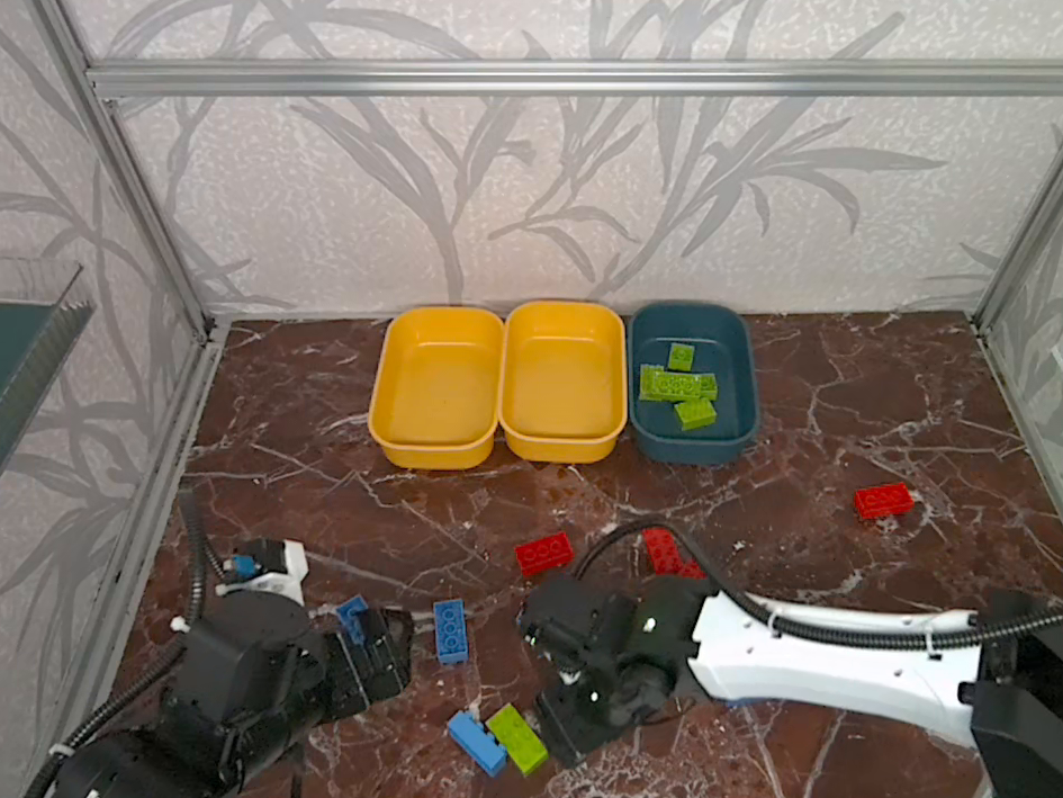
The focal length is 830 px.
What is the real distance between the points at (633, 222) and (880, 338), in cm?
40.4
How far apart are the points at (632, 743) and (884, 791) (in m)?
0.250
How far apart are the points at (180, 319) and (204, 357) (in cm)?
6.5
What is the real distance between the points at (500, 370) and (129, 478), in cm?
51.1
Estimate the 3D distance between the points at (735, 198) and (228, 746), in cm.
90.0
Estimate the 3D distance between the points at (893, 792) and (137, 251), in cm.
110.7
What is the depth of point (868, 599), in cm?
95.2
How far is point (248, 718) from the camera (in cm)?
50.5
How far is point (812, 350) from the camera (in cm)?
120.0
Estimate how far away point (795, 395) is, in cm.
114.0
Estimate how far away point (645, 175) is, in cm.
109.3
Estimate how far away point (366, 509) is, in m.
1.036
